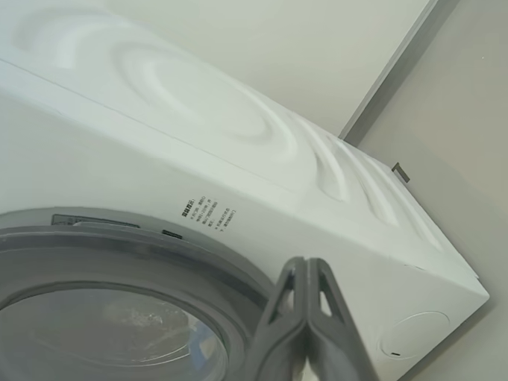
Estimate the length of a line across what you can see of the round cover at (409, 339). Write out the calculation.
Actual size ≈ 9.4 cm
Edges: (391, 355), (441, 313)
Size in pixels = √((441 − 391)² + (355 − 313)²) = 65 px
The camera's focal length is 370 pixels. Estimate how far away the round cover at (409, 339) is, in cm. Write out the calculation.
Distance = focal length × actual size ÷ size in pixels = 370 × 9.4 ÷ 65 = 53.5 cm
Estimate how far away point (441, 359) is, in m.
0.533
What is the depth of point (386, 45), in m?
0.837
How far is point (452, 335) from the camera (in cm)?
53.3
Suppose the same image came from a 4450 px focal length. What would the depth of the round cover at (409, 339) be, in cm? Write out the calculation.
Distance = focal length × actual size ÷ size in pixels = 4450 × 9.4 ÷ 65 = 643.5 cm
